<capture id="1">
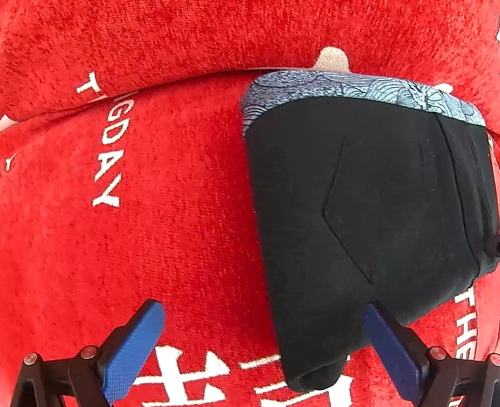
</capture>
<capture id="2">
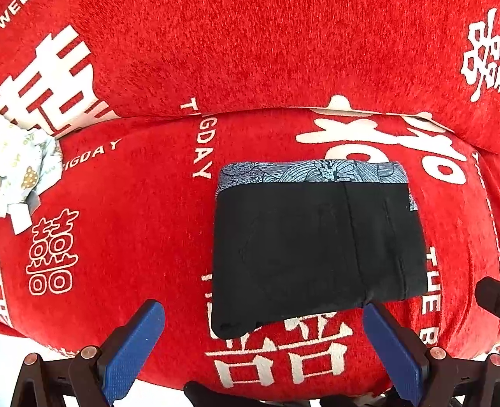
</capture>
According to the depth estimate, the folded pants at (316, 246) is 27.6 cm from the camera.
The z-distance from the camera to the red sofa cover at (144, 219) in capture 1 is 20.1 cm.
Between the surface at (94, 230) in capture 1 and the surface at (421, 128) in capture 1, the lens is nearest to the surface at (421, 128) in capture 1.
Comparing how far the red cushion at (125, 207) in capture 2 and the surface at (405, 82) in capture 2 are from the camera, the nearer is the surface at (405, 82) in capture 2.
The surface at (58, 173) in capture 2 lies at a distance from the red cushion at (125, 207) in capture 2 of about 25.3 cm.
